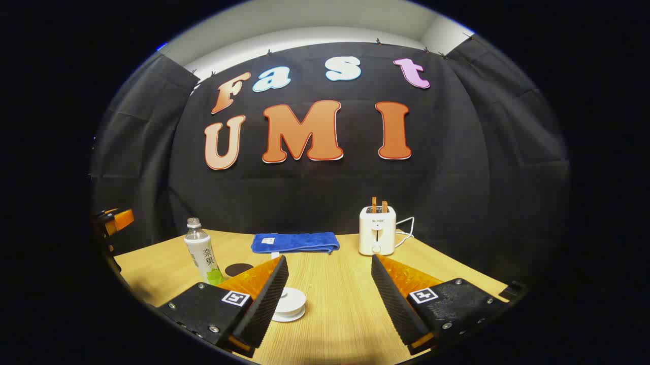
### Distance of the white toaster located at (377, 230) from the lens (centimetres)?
48.8

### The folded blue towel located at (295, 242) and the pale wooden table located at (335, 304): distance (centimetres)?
38.0

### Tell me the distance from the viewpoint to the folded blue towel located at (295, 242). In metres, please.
0.601

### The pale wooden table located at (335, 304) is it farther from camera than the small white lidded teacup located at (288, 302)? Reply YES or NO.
YES

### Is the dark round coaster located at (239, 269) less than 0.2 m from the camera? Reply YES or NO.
NO

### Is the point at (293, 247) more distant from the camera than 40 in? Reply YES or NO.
NO

